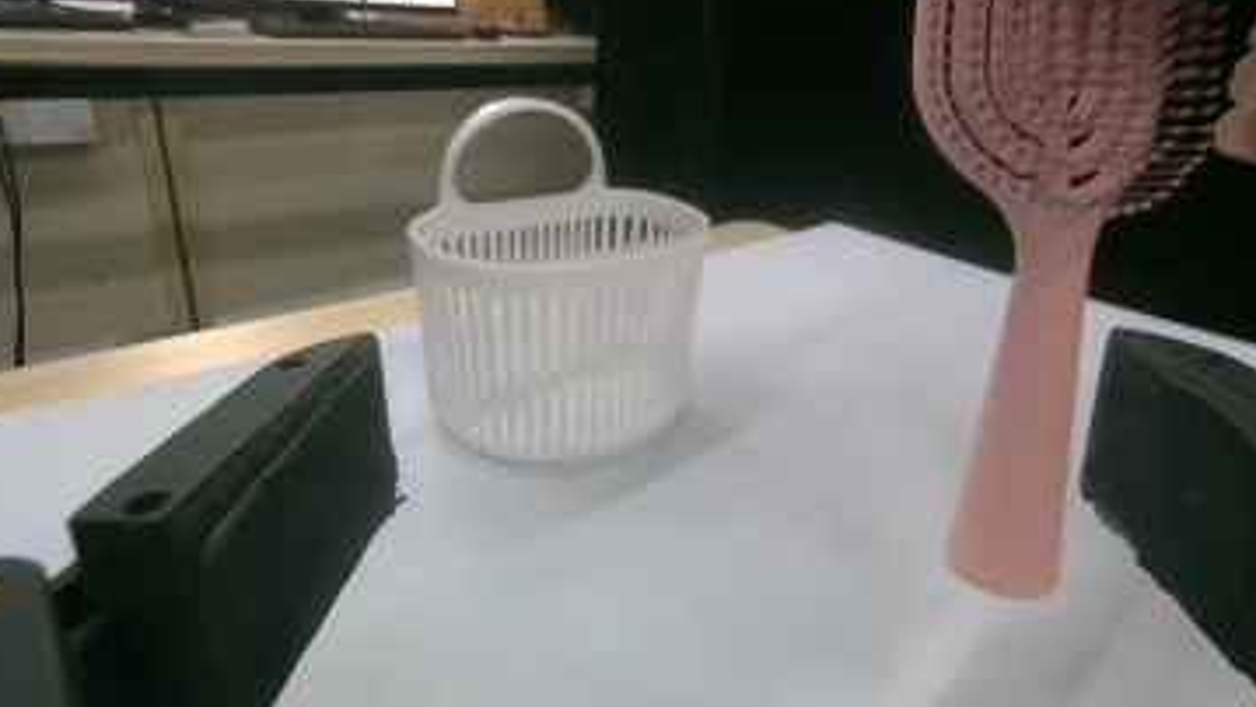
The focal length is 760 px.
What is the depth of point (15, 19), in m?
1.27
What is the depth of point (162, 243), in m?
1.30
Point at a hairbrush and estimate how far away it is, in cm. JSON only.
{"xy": [1040, 246], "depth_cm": 20.2}
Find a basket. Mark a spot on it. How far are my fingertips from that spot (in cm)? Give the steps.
Where the fingertips would meet: pixel (727, 365), depth ≈ 11.4 cm
Basket: pixel (561, 323), depth ≈ 29.4 cm
Ahead = object depth - fingertip depth = 29.4 - 11.4 = 18.0 cm
Right of the fingertips ≈ -4.9 cm
Down from the fingertips ≈ -0.4 cm
Distance = sqrt(ahead^2 + right^2 + down^2) = sqrt(18.0^2 + (-4.9)^2 + (-0.4)^2) = 18.7 cm
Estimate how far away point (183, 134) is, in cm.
127.8
